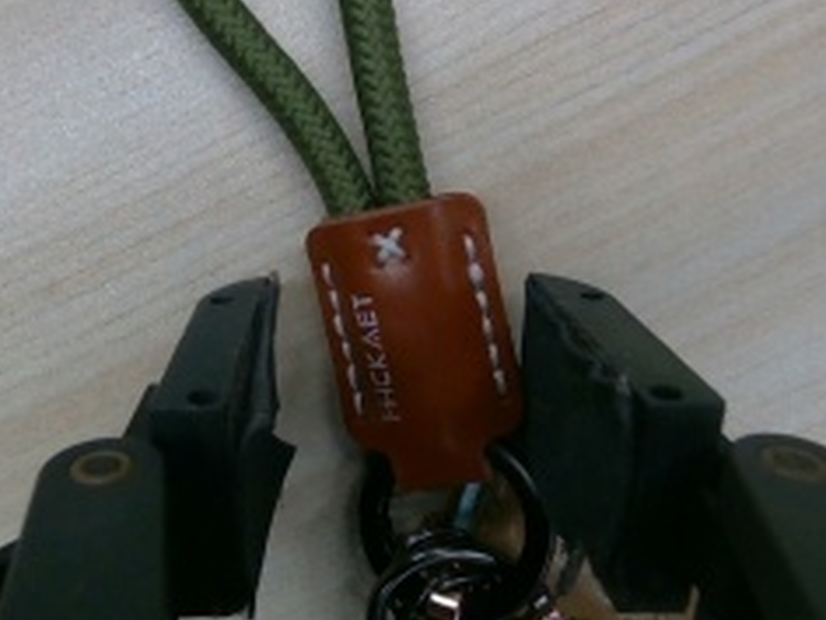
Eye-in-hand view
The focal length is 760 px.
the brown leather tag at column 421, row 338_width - 0.9 inches
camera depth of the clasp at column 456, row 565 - 3.7 inches
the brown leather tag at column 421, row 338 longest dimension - 1.4 inches
